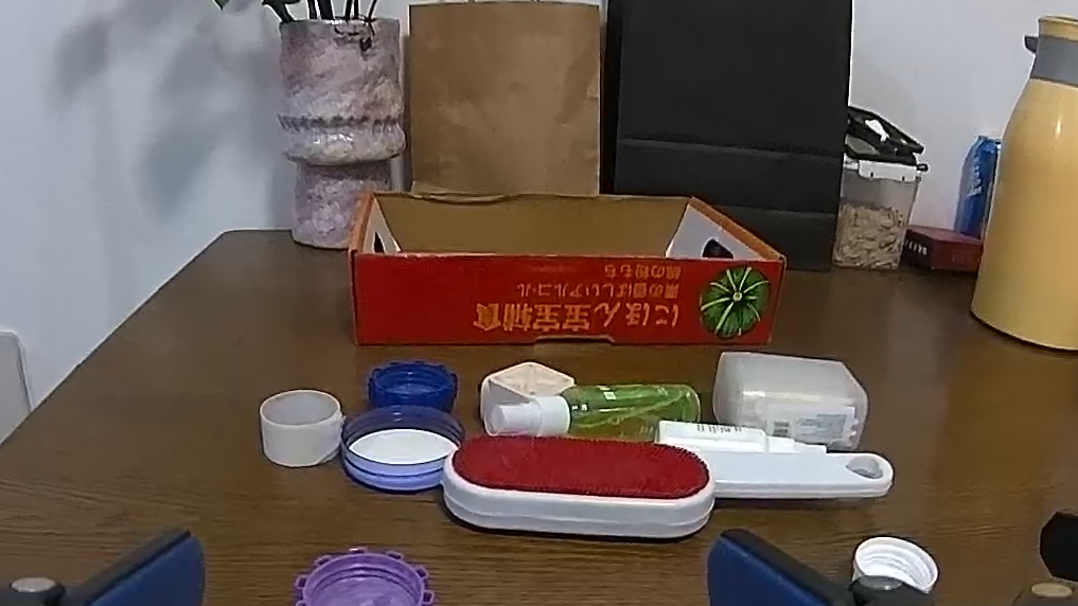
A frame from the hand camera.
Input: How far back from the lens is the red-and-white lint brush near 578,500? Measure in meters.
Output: 0.350 m
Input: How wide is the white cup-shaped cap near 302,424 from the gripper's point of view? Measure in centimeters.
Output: 4.5 cm
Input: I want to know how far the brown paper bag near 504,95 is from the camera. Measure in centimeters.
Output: 80.2 cm
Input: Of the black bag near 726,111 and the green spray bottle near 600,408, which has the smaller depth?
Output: the green spray bottle
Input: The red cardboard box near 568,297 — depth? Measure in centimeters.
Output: 56.9 cm
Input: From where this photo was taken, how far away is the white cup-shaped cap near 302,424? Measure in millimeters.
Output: 439 mm
